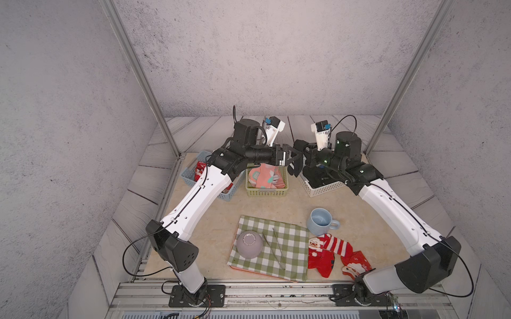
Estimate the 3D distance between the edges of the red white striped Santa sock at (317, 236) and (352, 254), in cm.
15.5
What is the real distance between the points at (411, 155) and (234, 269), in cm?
92.5
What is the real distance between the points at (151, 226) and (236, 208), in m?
0.576
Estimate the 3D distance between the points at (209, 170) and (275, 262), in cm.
53.2
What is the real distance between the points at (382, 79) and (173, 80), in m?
0.965
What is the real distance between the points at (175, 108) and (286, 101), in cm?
57.7
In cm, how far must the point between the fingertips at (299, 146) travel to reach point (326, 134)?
13.2
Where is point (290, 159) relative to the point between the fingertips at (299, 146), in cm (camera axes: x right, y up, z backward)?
-5.1, -5.4, 13.4
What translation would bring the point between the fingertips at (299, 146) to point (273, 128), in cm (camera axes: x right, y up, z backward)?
-10.4, 4.0, 13.6
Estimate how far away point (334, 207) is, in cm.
99.4
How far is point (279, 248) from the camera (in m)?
0.849
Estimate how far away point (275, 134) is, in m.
0.609
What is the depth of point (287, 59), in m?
0.871
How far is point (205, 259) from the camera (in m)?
0.838
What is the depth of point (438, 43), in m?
0.767
